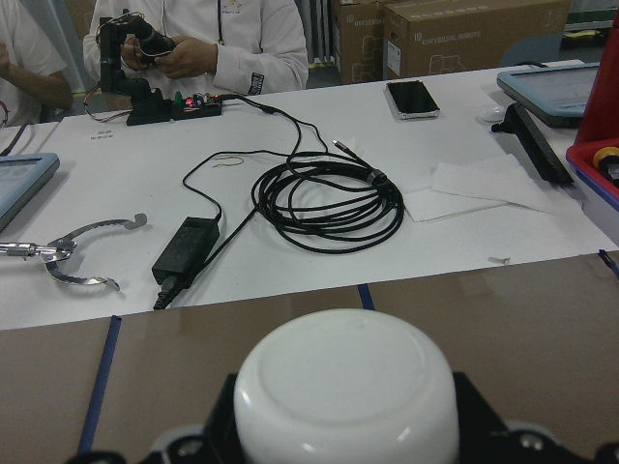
Distance from the claw tips to the white cup at (342,386) is estimated at 5 cm.
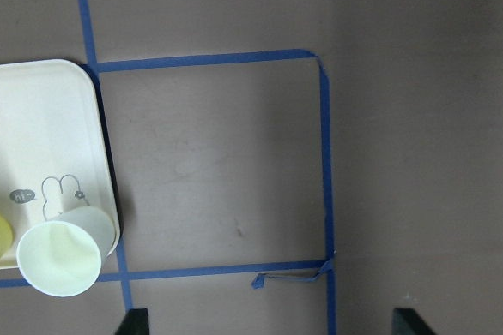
Distance from the claw tips to the white cup at (63,253) is estimated at 34 cm.
